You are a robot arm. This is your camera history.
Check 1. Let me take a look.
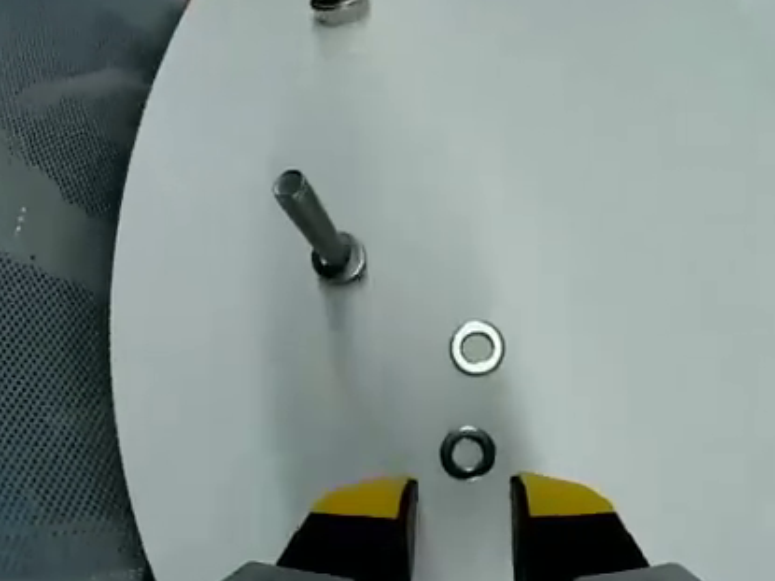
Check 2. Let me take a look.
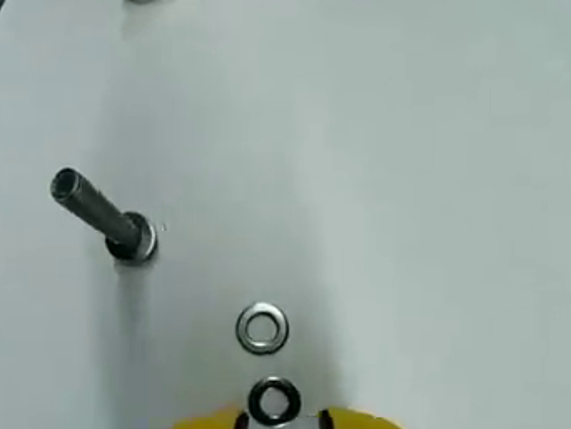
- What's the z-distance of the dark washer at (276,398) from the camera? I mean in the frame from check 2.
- Its depth is about 12.8 centimeters.
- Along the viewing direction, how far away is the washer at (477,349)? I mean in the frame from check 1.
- Approximately 14.5 centimeters.
